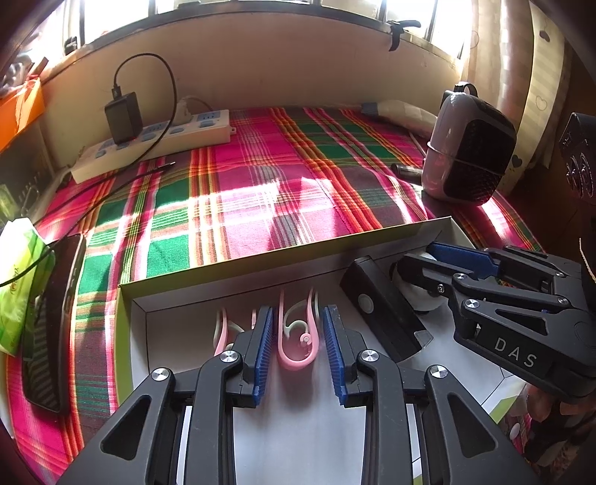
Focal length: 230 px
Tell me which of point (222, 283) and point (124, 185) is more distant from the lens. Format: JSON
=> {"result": "point (124, 185)"}
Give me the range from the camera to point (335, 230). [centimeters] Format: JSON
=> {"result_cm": 18.3}
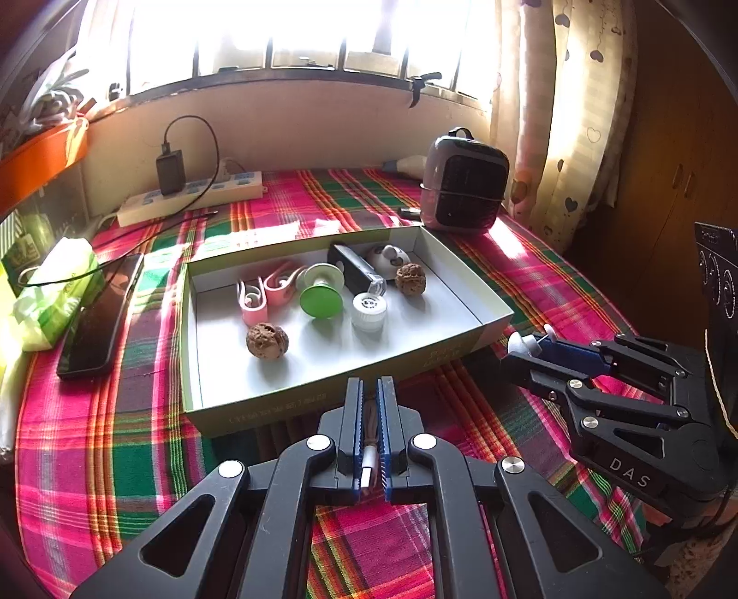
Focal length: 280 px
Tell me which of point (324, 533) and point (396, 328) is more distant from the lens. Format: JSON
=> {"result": "point (396, 328)"}
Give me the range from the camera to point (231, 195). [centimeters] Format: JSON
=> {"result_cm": 36.8}
